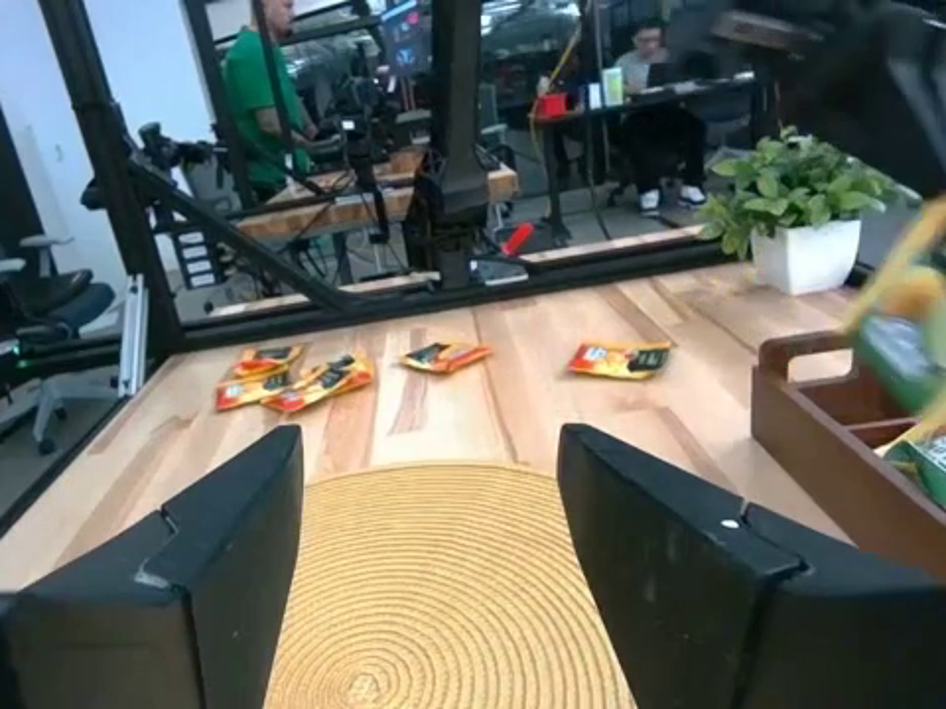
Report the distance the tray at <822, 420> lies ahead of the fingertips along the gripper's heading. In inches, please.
approximately 8.2 in
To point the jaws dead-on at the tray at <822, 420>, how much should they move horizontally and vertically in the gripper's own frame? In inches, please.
right 8.8 in, down 3.8 in
